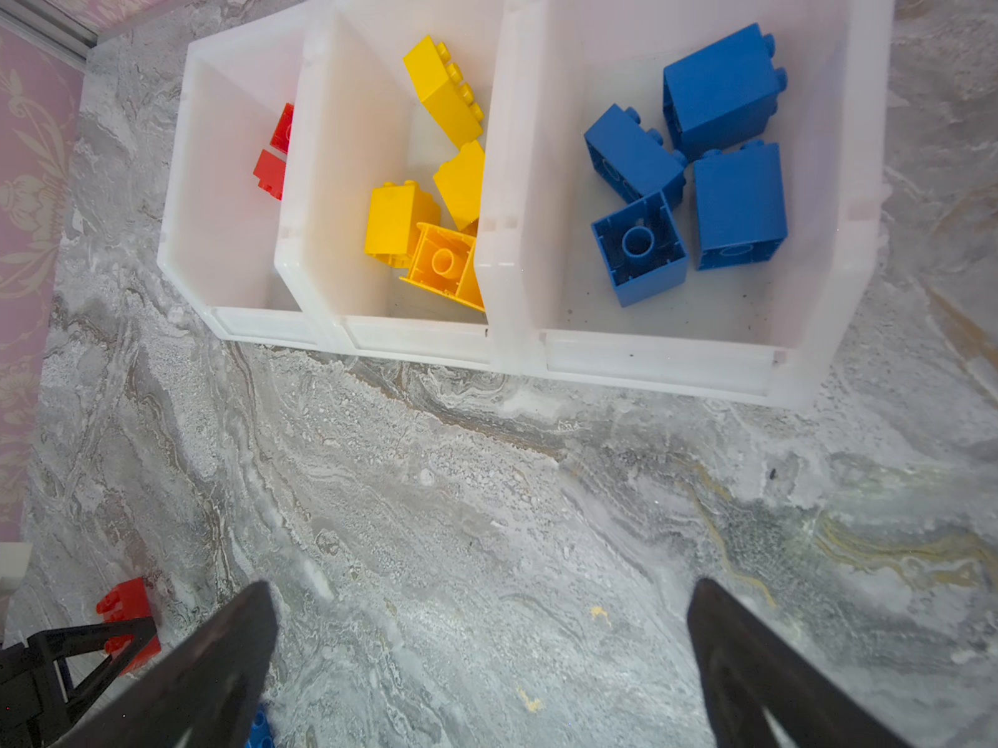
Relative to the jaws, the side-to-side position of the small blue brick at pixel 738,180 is 4.4 in right.
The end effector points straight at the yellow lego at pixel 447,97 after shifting 0.6 in left and 4.2 in up.
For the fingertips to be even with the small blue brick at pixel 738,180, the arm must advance 5.0 in.
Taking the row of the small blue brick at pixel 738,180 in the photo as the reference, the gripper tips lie below it.
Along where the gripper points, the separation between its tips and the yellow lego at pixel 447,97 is 8.2 in.
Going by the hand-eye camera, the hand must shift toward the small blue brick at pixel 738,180 up.
